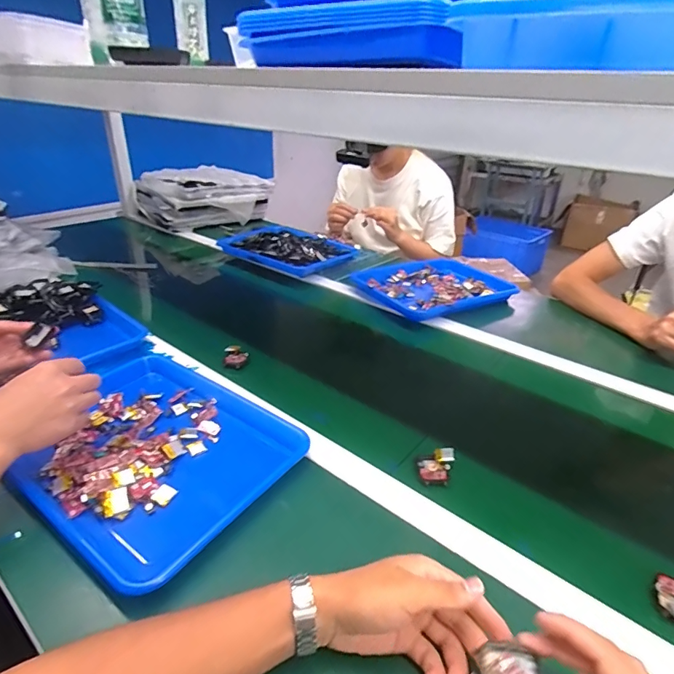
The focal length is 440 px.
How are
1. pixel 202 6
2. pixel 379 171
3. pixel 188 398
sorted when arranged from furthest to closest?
pixel 379 171, pixel 202 6, pixel 188 398

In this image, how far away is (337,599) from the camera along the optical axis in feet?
1.069

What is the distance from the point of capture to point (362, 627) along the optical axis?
0.322 metres

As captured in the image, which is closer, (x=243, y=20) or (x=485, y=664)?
(x=485, y=664)

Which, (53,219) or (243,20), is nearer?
(243,20)

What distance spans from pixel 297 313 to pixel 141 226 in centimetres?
57.9

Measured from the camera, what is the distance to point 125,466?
488mm

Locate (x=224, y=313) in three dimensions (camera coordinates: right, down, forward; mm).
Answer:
(-398, -84, 1553)

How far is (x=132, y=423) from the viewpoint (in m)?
0.558

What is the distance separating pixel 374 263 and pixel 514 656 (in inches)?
36.75

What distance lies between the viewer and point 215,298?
1482 mm

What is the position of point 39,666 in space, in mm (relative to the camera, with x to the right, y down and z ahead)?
(-193, 214, 284)

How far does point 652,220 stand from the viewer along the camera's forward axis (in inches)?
34.57

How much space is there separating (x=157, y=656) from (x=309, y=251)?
35.12 inches

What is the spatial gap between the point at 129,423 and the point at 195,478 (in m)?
0.129

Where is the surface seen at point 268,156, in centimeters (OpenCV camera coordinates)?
(-34.9, -92.3, 224.5)

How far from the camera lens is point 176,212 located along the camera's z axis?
4.112 feet

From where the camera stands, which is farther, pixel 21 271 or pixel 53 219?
pixel 53 219

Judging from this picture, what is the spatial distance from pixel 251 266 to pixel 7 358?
0.612 m

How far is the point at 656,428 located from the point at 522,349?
18.64 inches

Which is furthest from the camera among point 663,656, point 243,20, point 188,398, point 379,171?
point 379,171

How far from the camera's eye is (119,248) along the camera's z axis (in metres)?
1.420

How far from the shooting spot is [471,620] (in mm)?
340
